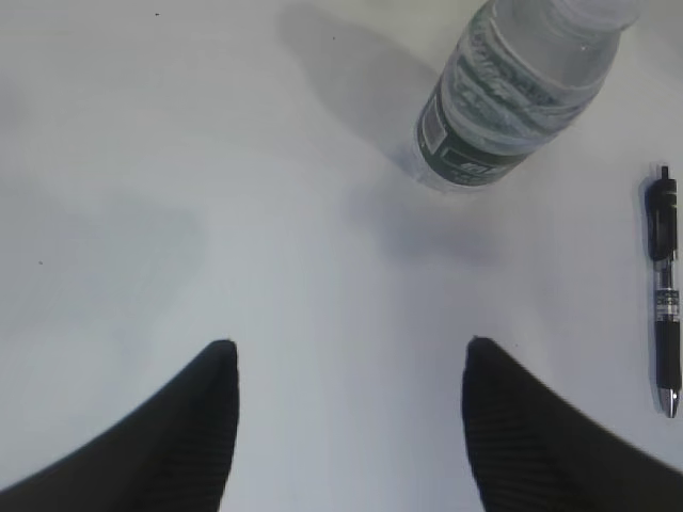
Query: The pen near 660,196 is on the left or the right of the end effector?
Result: Pretty sure it's right.
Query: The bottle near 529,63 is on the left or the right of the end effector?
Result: Pretty sure it's right.
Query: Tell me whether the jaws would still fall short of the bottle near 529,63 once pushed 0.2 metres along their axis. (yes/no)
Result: no
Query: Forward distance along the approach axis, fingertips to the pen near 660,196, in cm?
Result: I'd say 19.1 centimetres.
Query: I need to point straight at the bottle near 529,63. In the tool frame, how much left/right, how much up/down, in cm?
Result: Shift 6.1 centimetres right and 6.4 centimetres up.
